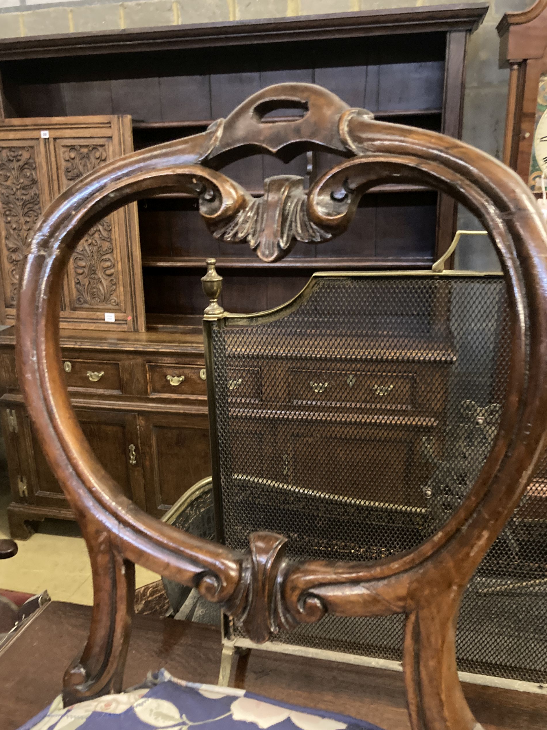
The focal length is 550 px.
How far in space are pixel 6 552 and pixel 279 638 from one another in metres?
0.63

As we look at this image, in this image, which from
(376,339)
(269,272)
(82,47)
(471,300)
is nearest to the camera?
(471,300)

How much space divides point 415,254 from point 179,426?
1196 millimetres

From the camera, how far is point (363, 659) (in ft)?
2.42

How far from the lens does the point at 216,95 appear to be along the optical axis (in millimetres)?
2329

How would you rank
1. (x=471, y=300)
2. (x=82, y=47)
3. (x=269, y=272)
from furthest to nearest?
(x=269, y=272), (x=82, y=47), (x=471, y=300)

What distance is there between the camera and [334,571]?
390 millimetres

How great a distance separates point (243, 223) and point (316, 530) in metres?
0.61

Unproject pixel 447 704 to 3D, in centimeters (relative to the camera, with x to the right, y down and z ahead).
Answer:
(12, 24, 38)

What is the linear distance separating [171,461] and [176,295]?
820mm

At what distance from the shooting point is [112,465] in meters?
2.26

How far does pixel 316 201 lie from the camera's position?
38 centimetres

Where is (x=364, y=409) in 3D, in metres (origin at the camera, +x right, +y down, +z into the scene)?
(0.16, 0.08, 0.99)

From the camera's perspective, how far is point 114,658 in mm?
481

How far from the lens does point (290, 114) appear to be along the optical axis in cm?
228

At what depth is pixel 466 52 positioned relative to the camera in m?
1.83

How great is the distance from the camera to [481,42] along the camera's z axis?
206 cm

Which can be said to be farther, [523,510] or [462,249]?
[462,249]

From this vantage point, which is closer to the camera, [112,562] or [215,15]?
[112,562]

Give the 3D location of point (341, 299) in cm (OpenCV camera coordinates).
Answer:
(10, -10, 84)

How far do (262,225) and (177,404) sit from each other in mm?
1761

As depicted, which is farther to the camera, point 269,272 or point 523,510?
point 269,272

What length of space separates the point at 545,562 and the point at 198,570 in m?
0.61
